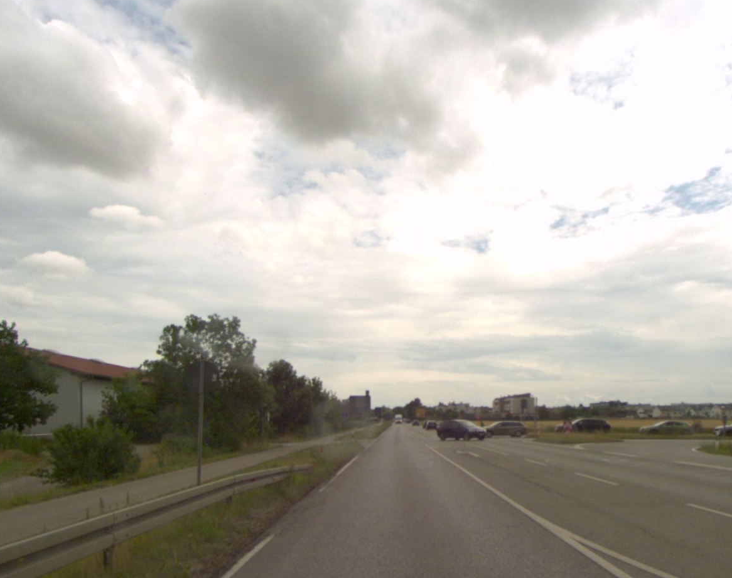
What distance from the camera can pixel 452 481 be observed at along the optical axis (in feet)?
48.1

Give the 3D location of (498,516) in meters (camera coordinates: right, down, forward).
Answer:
(2.28, 3.81, 9.10)

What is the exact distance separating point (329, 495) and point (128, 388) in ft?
141

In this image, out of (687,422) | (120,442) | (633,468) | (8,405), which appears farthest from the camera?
(687,422)

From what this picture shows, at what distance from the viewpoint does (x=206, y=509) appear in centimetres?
746

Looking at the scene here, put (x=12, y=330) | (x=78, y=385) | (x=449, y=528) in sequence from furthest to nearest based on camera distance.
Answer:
(x=78, y=385) > (x=12, y=330) > (x=449, y=528)

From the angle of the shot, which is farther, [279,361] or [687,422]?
[279,361]

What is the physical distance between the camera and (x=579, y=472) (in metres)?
15.6

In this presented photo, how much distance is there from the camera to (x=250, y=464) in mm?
24199

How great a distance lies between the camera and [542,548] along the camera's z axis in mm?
6630

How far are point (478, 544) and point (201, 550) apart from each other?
3.59 meters

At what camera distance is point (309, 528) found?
8.68m

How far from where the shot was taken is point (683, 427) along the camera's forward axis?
154ft

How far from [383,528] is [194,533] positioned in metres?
2.91

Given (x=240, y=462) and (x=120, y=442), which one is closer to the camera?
(x=120, y=442)

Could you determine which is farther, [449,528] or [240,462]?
[240,462]

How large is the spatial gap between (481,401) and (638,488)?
59709mm

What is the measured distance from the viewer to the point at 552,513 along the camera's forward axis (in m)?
9.16

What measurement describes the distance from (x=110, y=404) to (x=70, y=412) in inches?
155

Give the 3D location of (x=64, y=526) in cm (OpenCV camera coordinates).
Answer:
(-563, 437, 1026)

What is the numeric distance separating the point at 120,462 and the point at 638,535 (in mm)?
16478

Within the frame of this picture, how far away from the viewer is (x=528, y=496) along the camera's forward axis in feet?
37.2

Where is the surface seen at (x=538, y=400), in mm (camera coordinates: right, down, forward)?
(14307, 9049, 45819)
